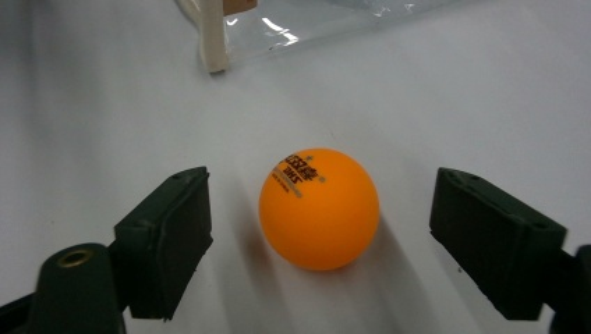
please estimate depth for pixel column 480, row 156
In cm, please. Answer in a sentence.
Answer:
It's 13.7 centimeters away.
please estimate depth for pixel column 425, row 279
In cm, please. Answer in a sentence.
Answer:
It's 11.2 centimeters away.
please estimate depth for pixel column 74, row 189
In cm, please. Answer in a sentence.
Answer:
It's 12.3 centimeters away.
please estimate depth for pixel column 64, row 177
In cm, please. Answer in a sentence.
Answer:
It's 12.6 centimeters away.
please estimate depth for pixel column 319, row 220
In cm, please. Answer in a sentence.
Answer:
It's 8.4 centimeters away.
